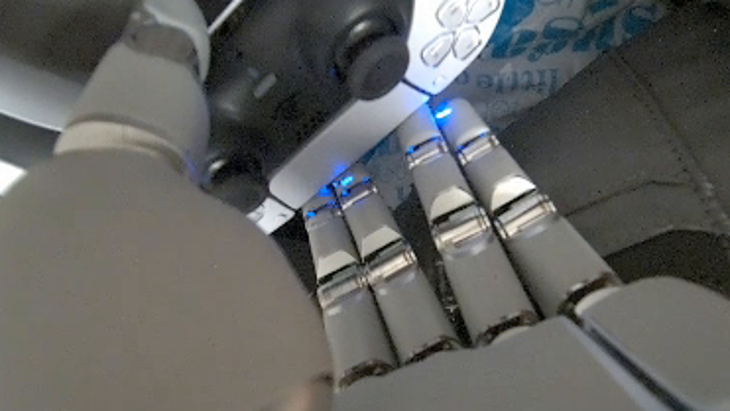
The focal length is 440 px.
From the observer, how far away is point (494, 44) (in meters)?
0.217

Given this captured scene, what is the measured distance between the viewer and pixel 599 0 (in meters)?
0.210

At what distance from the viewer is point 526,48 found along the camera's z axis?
0.218 metres

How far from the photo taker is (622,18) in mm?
216
